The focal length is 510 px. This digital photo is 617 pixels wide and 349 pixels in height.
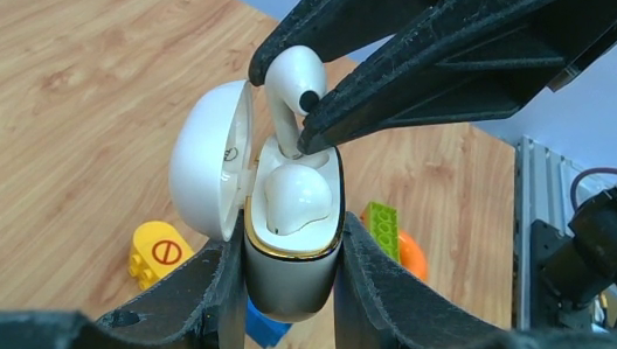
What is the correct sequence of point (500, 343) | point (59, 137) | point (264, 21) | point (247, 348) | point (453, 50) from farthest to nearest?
point (264, 21), point (59, 137), point (247, 348), point (453, 50), point (500, 343)

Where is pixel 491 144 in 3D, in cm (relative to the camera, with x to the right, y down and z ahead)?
(28.4, -4.8, 78.8)

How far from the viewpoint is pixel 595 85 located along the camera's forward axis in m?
0.768

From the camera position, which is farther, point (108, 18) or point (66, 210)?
point (108, 18)

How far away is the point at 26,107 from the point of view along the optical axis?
0.498 m

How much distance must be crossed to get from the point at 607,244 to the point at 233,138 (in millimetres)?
522

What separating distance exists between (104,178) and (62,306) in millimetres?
136

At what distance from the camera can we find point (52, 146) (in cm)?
47.8

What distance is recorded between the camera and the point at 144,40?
64.4cm

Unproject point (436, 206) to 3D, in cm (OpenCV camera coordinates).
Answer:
(15.9, 3.9, 63.3)

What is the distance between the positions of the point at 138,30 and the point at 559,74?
0.610 meters

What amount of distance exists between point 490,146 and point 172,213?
0.518 m

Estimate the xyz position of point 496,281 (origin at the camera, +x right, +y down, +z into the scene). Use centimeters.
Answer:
(21.2, 12.1, 57.8)

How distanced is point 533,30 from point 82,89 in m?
0.515

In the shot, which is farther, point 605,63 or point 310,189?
point 605,63

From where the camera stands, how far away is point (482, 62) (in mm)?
131

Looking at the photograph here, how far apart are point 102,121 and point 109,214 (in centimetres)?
12.0

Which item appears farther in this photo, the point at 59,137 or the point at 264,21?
the point at 264,21

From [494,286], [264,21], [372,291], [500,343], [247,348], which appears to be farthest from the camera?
[264,21]

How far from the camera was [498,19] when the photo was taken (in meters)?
0.111

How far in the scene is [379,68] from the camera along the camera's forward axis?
0.118m

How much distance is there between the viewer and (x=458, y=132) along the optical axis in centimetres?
77.5

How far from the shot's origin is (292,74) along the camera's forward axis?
0.122 m
